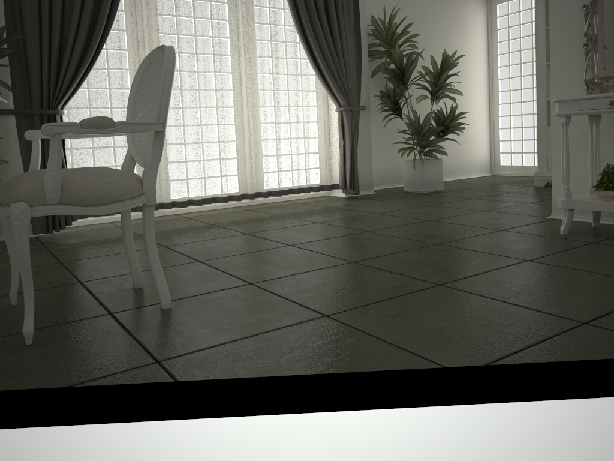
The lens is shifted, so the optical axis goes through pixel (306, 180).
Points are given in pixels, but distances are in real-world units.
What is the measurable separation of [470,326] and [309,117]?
12.8ft

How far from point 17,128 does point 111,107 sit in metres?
0.74

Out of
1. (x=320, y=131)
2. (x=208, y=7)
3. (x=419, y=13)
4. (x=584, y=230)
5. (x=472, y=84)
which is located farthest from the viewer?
(x=472, y=84)

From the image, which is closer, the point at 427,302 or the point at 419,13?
the point at 427,302

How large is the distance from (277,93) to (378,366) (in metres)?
3.94

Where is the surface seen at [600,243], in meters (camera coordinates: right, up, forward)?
(1.58, -0.34, 2.86)

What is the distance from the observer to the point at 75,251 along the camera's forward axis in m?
3.36

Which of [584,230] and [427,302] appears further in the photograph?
[584,230]

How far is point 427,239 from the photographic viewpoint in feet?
10.5

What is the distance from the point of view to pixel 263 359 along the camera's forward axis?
155 cm

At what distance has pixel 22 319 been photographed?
6.71 feet

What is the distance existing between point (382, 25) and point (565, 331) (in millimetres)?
4929

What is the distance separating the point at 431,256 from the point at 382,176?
3.71 m

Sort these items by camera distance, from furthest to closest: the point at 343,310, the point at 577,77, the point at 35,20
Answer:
1. the point at 35,20
2. the point at 577,77
3. the point at 343,310

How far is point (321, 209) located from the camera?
4.83 m

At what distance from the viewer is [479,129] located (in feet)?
24.2

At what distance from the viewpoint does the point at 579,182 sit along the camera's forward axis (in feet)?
11.7

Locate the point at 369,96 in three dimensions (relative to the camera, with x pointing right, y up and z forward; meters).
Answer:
(0.70, 0.93, 5.89)

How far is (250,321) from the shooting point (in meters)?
1.89

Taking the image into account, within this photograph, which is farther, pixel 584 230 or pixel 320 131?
pixel 320 131

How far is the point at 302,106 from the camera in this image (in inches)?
210

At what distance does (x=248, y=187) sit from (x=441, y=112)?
2338 millimetres

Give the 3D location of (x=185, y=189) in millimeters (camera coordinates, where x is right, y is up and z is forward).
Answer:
(-1066, -79, 4649)
